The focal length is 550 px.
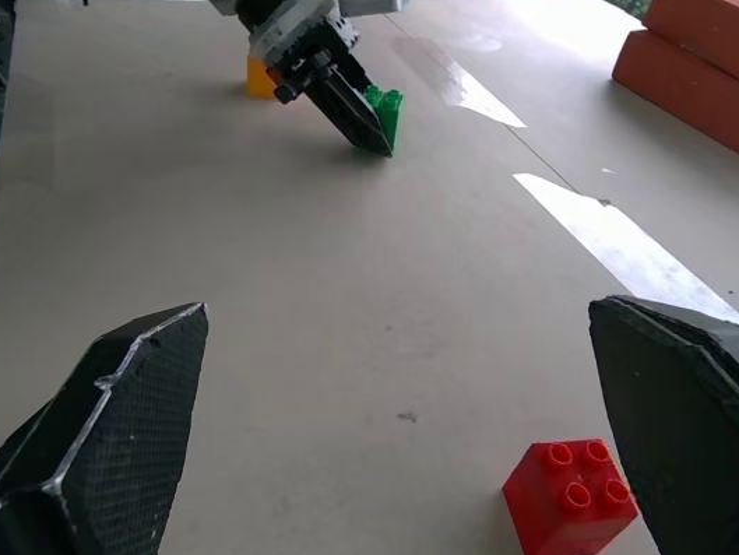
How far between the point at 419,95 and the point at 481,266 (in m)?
0.22

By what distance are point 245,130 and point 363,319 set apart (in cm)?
19.8

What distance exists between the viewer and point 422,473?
0.764 feet

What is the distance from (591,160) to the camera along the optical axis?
452 millimetres

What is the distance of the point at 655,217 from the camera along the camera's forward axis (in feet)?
1.32

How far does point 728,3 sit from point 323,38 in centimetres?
37.8

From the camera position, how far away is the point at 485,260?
34.0 cm

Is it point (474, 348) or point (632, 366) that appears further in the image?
point (474, 348)

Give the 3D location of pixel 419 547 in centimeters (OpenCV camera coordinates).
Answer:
(1.9, 10.1, 21.1)

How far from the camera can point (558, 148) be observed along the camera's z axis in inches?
18.03

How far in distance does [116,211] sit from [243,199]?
7.6cm

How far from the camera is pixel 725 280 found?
0.36m

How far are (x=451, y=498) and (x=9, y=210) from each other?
0.28m

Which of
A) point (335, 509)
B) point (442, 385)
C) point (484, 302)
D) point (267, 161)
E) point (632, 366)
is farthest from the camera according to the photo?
point (267, 161)

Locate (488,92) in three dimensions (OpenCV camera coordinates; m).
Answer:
(0.112, -0.174, 0.517)

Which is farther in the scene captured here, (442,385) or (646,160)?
(646,160)

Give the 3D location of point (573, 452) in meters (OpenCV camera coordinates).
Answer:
(0.076, 0.065, 0.209)

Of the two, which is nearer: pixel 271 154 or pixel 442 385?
pixel 442 385

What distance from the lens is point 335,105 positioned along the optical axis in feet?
1.26

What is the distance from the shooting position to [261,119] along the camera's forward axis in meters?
0.42

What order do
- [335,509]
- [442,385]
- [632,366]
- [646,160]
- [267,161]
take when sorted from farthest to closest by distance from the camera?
1. [646,160]
2. [267,161]
3. [442,385]
4. [335,509]
5. [632,366]

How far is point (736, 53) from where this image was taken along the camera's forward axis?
49.0cm

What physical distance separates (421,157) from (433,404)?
8.59 inches
